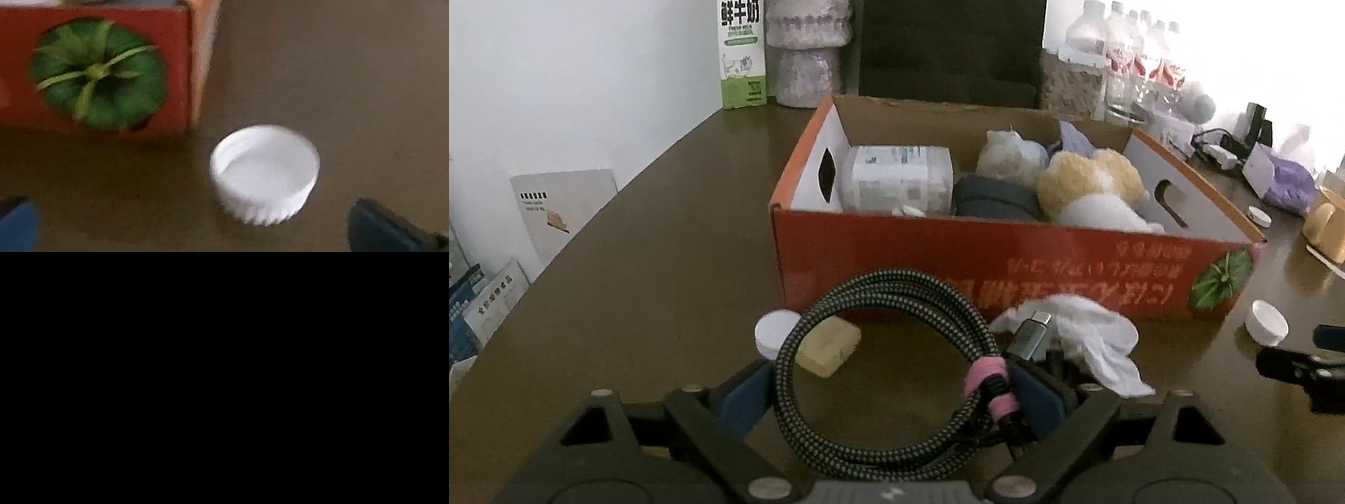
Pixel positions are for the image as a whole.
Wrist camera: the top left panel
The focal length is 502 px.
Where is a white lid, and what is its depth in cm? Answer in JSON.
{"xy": [265, 174], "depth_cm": 19.3}
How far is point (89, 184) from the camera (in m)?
0.207
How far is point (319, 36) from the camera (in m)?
0.305
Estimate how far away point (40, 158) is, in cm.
21.9
